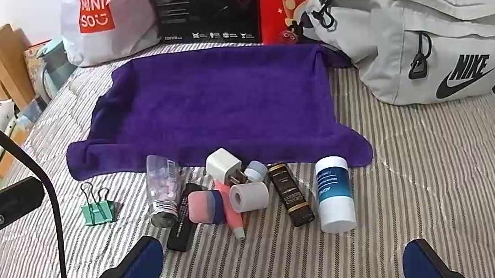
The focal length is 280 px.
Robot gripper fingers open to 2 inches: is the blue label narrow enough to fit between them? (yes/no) Yes
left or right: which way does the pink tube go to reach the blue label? Right
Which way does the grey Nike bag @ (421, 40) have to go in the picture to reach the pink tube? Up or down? Down
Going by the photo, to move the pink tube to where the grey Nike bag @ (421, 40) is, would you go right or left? Right
